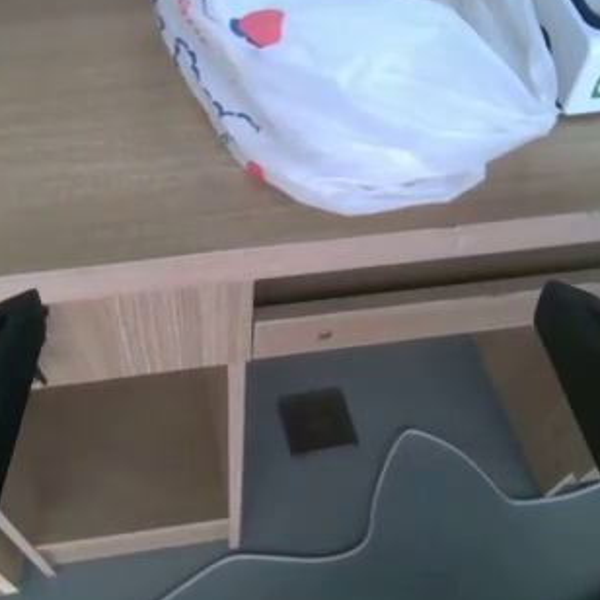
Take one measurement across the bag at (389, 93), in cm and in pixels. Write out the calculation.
True span ≈ 22.1 cm
Edge pixels: (195, 93), (556, 93)
Apparent span = 556 - 195 = 361 px
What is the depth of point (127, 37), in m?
0.48
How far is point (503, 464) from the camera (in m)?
1.05
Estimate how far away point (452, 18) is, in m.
0.32
